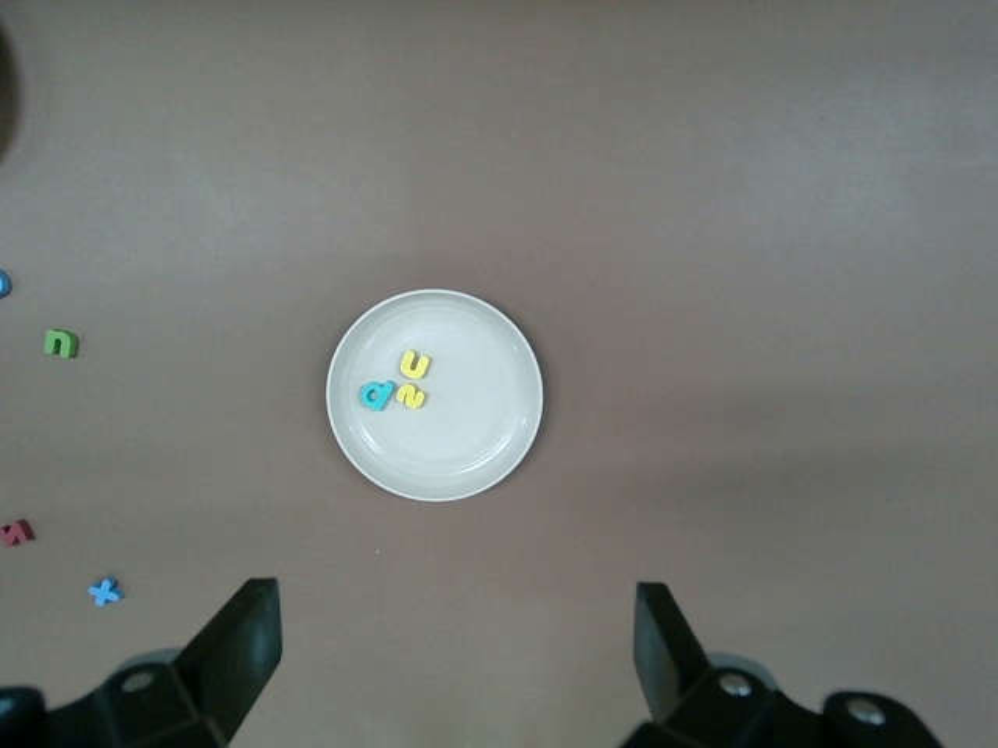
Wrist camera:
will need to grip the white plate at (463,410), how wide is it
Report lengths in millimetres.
197 mm

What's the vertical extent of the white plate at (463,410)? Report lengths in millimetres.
20 mm

